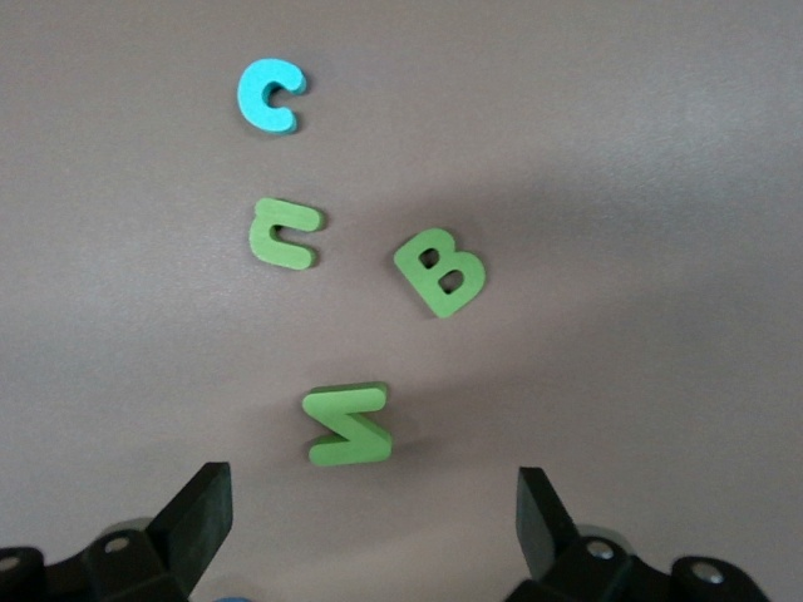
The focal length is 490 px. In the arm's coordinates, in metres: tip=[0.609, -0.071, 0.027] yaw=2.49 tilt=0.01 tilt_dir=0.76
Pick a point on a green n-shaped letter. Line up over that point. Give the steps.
Green n-shaped letter: pixel (360, 442)
Going straight down, the gripper lands at: (378, 460)
Error right in the image ≈ -0.006 m
Error up in the image ≈ 0.008 m
Image right, in the arm's axes = (cos(yaw), sin(yaw)) = (cos(2.49), sin(2.49)) = (-0.795, 0.606)
Image up, in the arm's axes = (-sin(yaw), cos(yaw)) = (-0.606, -0.795)
Move = error right × image right + error up × image up = -0.006 × (-0.795, 0.606) + 0.008 × (-0.606, -0.795) = (0.000, -0.010) m
Target = tip + move = (0.609, -0.071) + (0.000, -0.010) = (0.609, -0.081) m
Length of the move = √(0.000² + (-0.010)²) = 0.010 m
Lined up to begin with (within 0.02 m)? 0.010 < 0.02, so yes
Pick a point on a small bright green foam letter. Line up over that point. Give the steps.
Small bright green foam letter: pixel (277, 213)
Going straight down, the gripper lands at: (378, 460)
Error right in the image ≈ -0.034 m
Error up in the image ≈ 0.095 m
Image right, in the arm's axes = (cos(yaw), sin(yaw)) = (cos(2.49), sin(2.49)) = (-0.795, 0.606)
Image up, in the arm's axes = (-sin(yaw), cos(yaw)) = (-0.606, -0.795)
Move = error right × image right + error up × image up = -0.034 × (-0.795, 0.606) + 0.095 × (-0.606, -0.795) = (-0.031, -0.096) m
Target = tip + move = (0.609, -0.071) + (-0.031, -0.096) = (0.578, -0.167) m
Length of the move = √((-0.031)² + (-0.096)²) = 0.101 m
Lined up to begin with (within 0.02 m)? 0.101 ≥ 0.02, so no
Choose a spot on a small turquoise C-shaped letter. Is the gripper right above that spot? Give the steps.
Small turquoise C-shaped letter: pixel (269, 74)
Going straight down, the gripper lands at: (378, 460)
Error right in the image ≈ -0.035 m
Error up in the image ≈ 0.143 m
Image right, in the arm's axes = (cos(yaw), sin(yaw)) = (cos(2.49), sin(2.49)) = (-0.795, 0.606)
Image up, in the arm's axes = (-sin(yaw), cos(yaw)) = (-0.606, -0.795)
Move = error right × image right + error up × image up = -0.035 × (-0.795, 0.606) + 0.143 × (-0.606, -0.795) = (-0.059, -0.135) m
Target = tip + move = (0.609, -0.071) + (-0.059, -0.135) = (0.550, -0.206) m
Length of the move = √((-0.059)² + (-0.135)²) = 0.147 m
Lined up (within 0.02 m)? 0.147 ≥ 0.02, so no
